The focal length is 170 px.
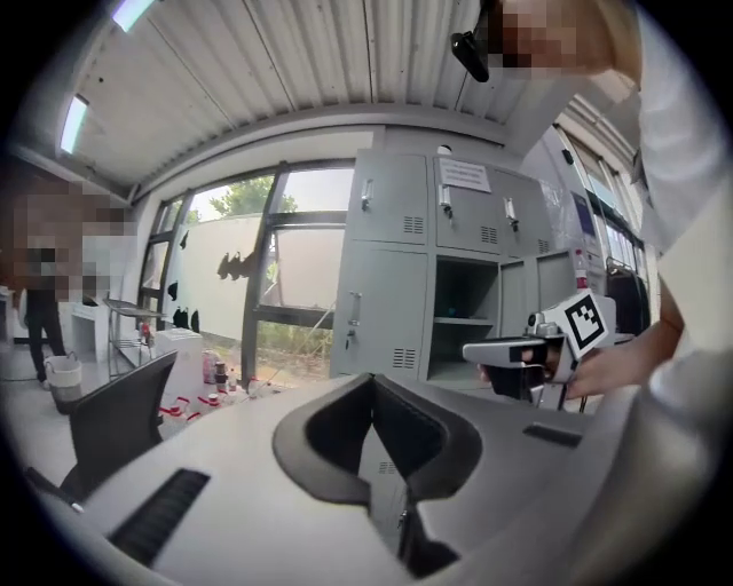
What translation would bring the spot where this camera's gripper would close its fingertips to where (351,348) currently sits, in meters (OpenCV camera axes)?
(-0.064, 0.128, 0.429)

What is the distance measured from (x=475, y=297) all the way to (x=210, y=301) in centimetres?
218.5

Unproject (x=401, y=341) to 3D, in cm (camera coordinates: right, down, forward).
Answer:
(10.4, 15.7, 53.2)

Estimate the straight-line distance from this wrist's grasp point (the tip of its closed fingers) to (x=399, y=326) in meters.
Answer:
0.440

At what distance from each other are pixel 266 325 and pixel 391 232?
1.289 meters

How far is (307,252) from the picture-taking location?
136.9cm

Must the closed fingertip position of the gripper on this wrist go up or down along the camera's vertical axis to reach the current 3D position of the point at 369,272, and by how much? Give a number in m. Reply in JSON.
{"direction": "up", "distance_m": 0.116}

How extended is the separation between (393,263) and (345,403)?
515 mm

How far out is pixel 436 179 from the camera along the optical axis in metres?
0.587

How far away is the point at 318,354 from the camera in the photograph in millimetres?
1245

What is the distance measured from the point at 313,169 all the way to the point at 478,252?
1710 mm

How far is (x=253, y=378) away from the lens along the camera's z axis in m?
1.246

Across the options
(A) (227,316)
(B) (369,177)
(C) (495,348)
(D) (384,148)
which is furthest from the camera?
(A) (227,316)

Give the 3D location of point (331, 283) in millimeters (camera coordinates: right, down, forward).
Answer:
(-285, -69, 1317)

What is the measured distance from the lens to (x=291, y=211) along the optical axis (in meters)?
1.440

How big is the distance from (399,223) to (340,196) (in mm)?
1092

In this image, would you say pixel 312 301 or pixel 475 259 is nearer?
pixel 475 259

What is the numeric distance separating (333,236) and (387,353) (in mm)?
1112

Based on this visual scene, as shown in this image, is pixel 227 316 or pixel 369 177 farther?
pixel 227 316

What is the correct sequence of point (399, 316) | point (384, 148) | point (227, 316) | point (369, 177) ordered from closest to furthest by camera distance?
1. point (399, 316)
2. point (369, 177)
3. point (384, 148)
4. point (227, 316)

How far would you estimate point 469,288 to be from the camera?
2.454ft

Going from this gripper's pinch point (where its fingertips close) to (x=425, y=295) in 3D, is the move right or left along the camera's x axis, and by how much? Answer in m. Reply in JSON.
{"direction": "right", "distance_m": 0.176}

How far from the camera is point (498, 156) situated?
3.442 ft

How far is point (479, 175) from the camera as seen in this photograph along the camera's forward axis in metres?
0.577

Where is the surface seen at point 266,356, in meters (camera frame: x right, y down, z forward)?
(-0.864, 0.546, 1.291)

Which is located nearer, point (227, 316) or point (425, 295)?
point (425, 295)

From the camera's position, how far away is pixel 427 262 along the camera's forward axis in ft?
1.818
